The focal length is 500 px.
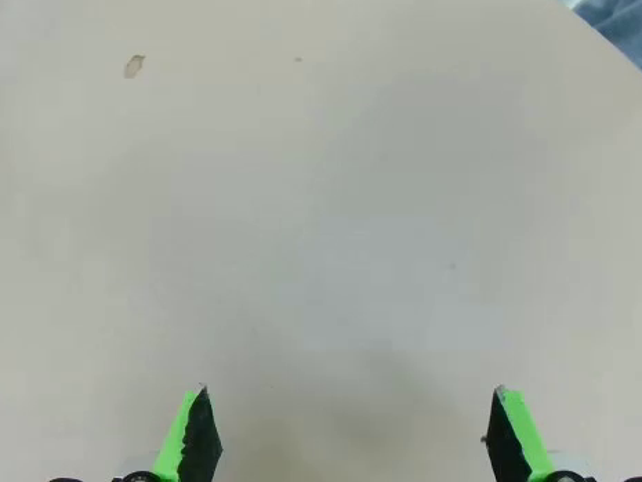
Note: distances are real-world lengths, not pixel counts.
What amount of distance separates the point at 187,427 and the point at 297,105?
0.656ft

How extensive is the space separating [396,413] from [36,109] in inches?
10.50

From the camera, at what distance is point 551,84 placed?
29.4cm

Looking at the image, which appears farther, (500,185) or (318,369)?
(500,185)

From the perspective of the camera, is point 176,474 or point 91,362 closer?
point 176,474

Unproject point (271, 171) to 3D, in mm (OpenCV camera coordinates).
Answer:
(-26, -36, 264)

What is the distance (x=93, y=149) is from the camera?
0.844ft

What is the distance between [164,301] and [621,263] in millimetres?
268

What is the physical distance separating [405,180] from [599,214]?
128 mm

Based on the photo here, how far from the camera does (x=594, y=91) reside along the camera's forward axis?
297 millimetres

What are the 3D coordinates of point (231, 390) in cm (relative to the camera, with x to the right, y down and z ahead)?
(-4.5, 7.4, 23.9)

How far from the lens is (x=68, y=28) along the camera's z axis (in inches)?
10.67

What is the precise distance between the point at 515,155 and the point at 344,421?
18.0 cm

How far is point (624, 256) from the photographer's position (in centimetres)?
27.5

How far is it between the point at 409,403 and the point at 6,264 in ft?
0.758

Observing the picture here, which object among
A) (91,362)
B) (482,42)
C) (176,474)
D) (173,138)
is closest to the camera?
(176,474)

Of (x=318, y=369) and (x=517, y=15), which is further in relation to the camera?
(x=517, y=15)

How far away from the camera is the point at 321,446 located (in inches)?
9.36

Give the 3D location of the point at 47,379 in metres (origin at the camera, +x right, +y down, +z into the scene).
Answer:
(-0.145, 0.071, 0.231)

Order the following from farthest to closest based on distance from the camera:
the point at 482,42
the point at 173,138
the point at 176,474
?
the point at 482,42
the point at 173,138
the point at 176,474

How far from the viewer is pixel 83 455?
22.5 centimetres

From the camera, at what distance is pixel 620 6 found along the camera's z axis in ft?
1.942

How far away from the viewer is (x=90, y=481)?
0.222 m
